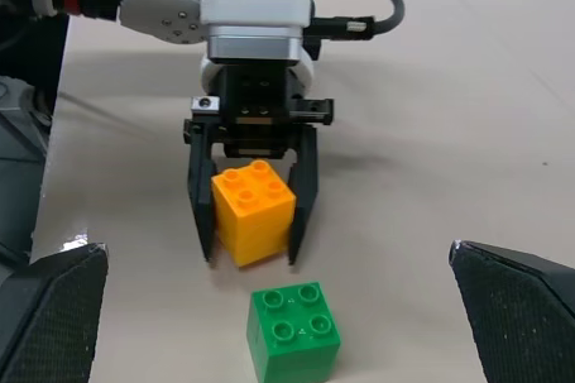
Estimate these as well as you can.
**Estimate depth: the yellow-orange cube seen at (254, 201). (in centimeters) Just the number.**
24.2

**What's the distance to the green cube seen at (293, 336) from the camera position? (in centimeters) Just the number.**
19.6

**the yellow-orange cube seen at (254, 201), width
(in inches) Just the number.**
1.7

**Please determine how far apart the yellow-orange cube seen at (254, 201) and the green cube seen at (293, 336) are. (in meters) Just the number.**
0.072

